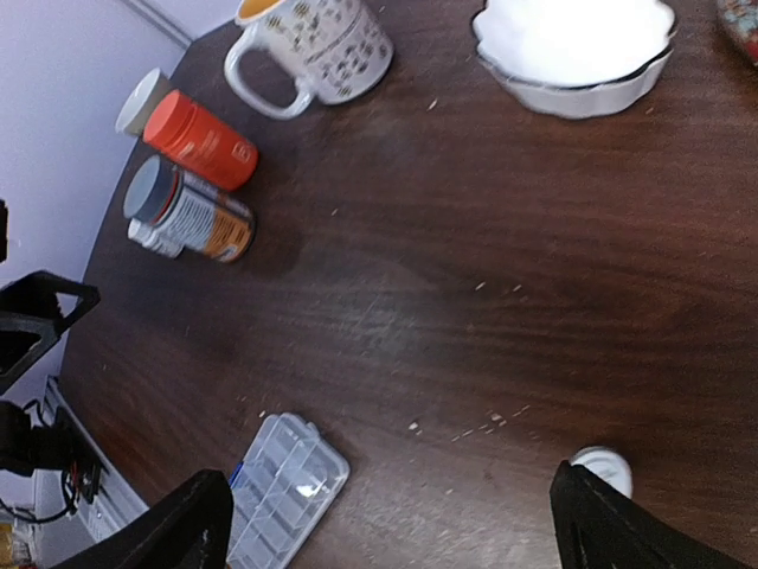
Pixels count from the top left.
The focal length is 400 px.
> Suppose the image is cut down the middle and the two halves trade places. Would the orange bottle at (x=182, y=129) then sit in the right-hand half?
Yes.
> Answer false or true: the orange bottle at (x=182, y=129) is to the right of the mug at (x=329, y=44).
False.
